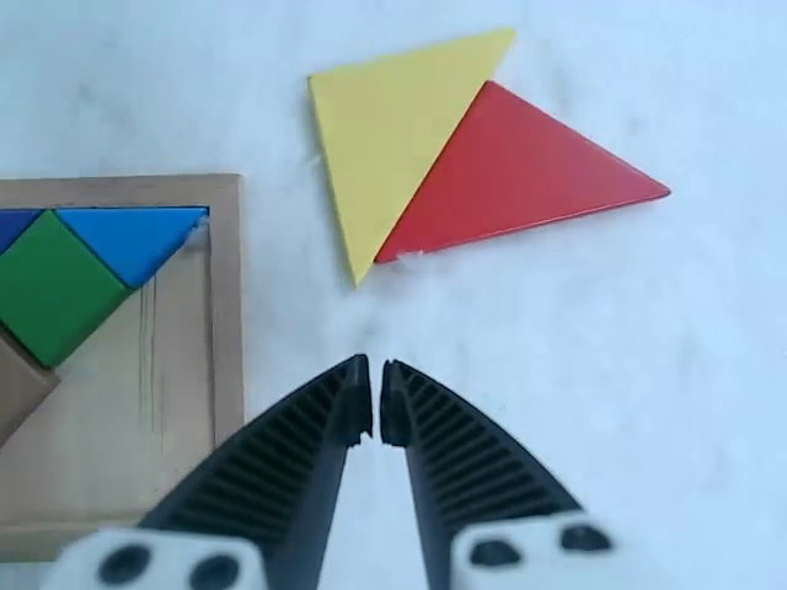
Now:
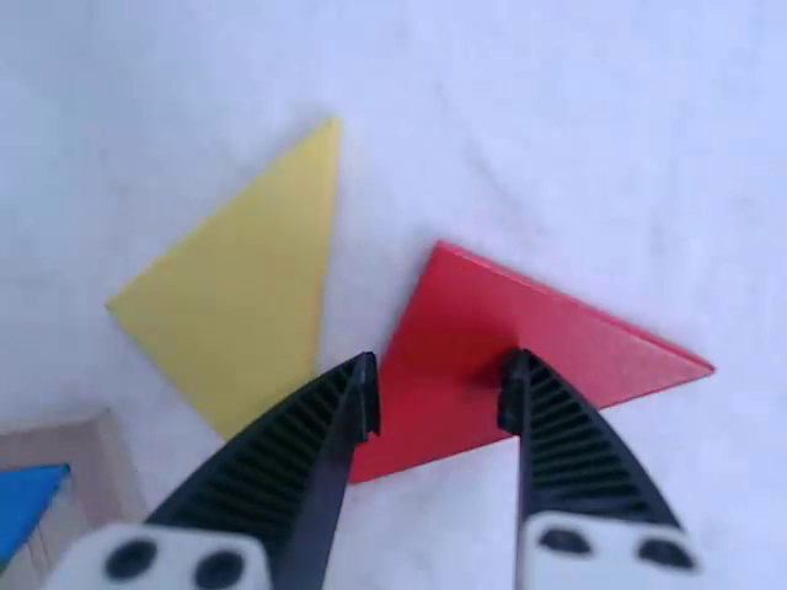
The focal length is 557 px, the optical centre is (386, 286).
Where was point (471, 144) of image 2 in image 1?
[546, 44]
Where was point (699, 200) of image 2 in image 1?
[687, 104]
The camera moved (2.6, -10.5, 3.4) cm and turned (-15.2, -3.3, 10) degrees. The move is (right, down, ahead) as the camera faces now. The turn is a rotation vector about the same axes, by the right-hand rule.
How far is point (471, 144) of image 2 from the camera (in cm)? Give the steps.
Match in image 1: (546, 44)
Lens distortion: small
Without the rotation = (546, 44) rotated by (15.2, 3.3, -10) degrees = (546, -201)
Disparity in y = -201 - 144 = -345 px
Pixels from centre = -201 - 286 = -487 px
Depth = (focal length * move down - pixels from centre * move ahead) / disparity = (557 * (-10.5) - (-487) * 3.4) / (-345) = (-5848.5 - (-1655.8)) / (-345) = -4192.7 / (-345) = 12.2 cm
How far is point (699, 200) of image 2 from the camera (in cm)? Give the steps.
Match in image 1: (687, 104)
Lens distortion: small
Without the rotation = (687, 104) rotated by (15.2, 3.3, -10) degrees = (723, -156)
Disparity in y = -156 - 200 = -356 px
Pixels from centre = -156 - 286 = -442 px
Depth = (focal length * move down - pixels from centre * move ahead) / disparity = (557 * (-10.5) - (-442) * 3.4) / (-356) = (-5848.5 - (-1502.8)) / (-356) = -4345.7 / (-356) = 12.2 cm
